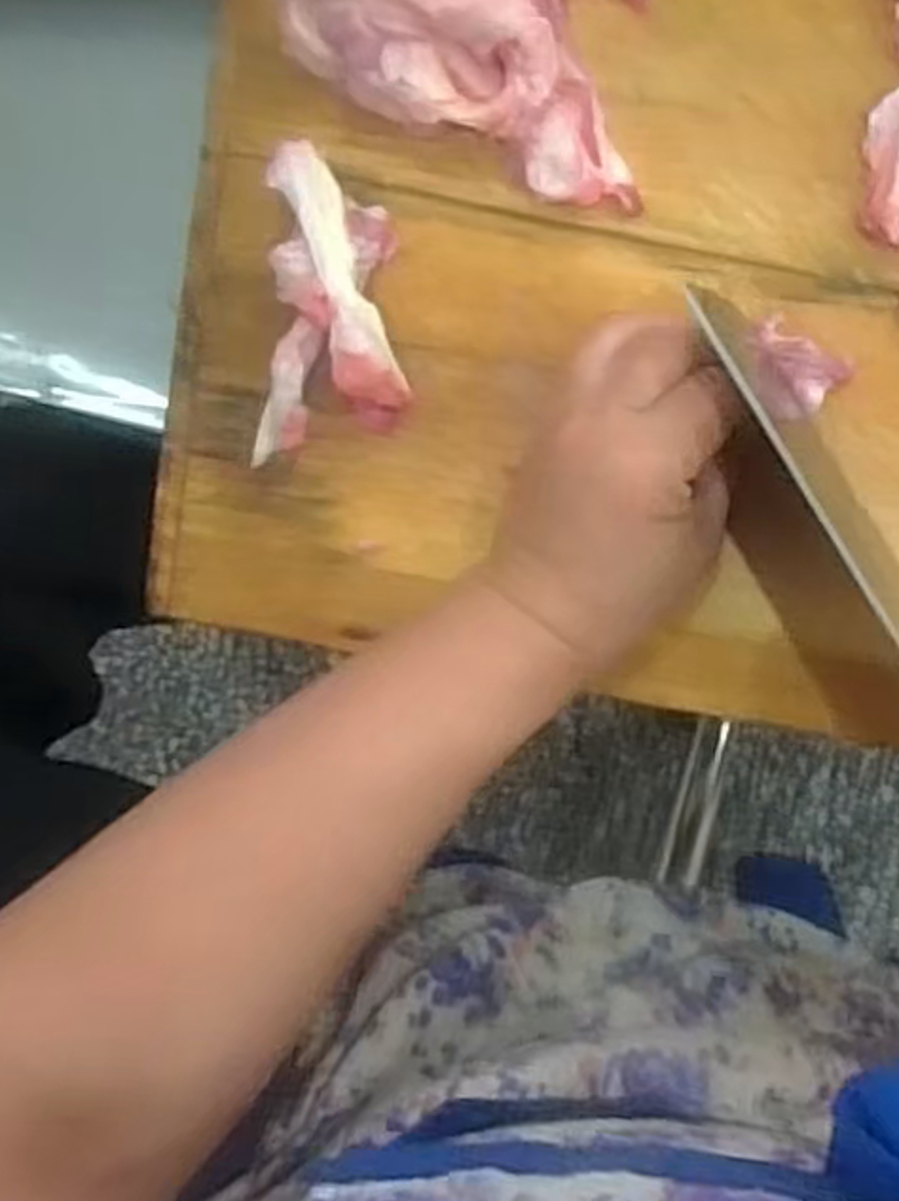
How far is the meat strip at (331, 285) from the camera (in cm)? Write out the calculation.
Edge pixels: (308, 141), (291, 454)
Physical size ≈ 11.9 cm
Size in pixels = √((308 - 291)² + (454 - 141)²) = 313 px
Focal length ≈ 1190 px
Depth = focal length × physical size / size in pixels = 1190 × 11.9 / 313 = 45.2 cm
